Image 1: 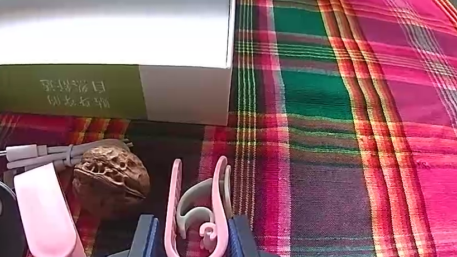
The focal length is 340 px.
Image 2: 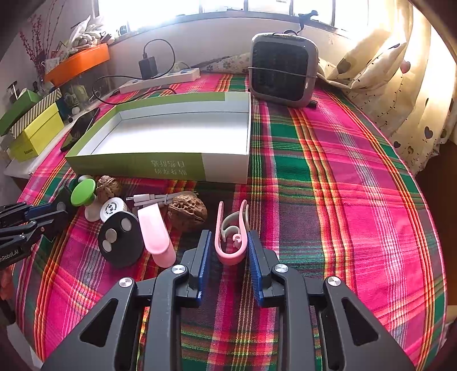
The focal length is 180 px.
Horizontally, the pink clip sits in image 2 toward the left.
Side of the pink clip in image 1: left.
